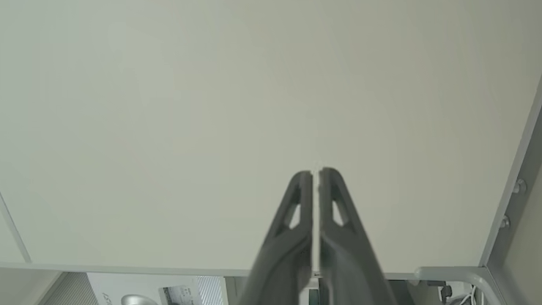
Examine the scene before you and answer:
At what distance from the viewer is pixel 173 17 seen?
2.119 ft

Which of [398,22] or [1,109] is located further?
[1,109]

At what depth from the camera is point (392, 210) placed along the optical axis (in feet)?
2.645

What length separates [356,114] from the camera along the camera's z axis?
0.701 metres

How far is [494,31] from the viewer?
1.961 ft

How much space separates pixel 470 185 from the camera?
2.494 feet

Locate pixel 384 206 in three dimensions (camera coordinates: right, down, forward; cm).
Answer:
(25.6, 12.2, 80.2)

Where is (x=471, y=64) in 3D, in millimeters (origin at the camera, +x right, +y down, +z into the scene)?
(378, -164, 633)

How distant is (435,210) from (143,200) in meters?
0.652

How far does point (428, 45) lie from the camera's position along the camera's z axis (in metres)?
0.623

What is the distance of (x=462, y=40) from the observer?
613mm

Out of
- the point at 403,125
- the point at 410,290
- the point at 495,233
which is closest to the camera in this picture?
the point at 403,125

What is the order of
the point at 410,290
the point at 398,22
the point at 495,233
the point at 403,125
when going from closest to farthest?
1. the point at 398,22
2. the point at 403,125
3. the point at 495,233
4. the point at 410,290

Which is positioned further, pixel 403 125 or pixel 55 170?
pixel 55 170

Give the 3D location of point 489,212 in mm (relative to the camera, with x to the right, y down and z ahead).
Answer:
(499, 141, 789)

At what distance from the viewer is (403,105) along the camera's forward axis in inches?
26.96

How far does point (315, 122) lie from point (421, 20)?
0.907ft

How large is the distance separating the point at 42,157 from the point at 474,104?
896 mm

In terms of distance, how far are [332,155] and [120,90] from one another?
0.436 meters

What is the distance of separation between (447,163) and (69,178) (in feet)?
2.668

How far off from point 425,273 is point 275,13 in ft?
2.317

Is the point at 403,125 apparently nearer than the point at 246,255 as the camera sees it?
Yes

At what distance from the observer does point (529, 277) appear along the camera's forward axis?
77.1cm
